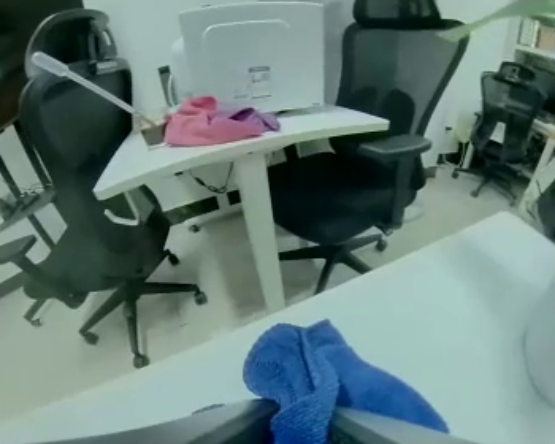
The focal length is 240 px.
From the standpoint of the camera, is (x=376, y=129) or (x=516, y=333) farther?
(x=376, y=129)

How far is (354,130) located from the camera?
1.670 feet

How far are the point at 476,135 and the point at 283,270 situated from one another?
2.068 m

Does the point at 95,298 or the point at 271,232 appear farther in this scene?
the point at 95,298

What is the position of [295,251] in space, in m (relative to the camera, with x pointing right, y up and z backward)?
(0.089, -0.143, -1.179)

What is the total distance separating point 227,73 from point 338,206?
44.6 centimetres

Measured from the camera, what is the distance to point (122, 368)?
867 millimetres

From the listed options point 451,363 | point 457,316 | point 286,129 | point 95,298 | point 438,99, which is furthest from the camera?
point 95,298

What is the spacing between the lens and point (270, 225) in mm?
713

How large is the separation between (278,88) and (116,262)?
72.9 cm

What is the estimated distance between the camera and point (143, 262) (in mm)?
861

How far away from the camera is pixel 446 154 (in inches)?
87.67

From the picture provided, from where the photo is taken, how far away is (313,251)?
1143mm

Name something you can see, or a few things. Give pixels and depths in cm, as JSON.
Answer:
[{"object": "white table", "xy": [465, 298], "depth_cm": 13.9}, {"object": "blue cloth", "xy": [310, 362], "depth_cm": 9.1}]

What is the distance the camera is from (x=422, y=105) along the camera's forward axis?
719 mm

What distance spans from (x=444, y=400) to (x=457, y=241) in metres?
0.159

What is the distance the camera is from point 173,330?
3.345 feet

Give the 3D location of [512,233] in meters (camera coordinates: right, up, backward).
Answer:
(0.259, 0.003, -0.197)
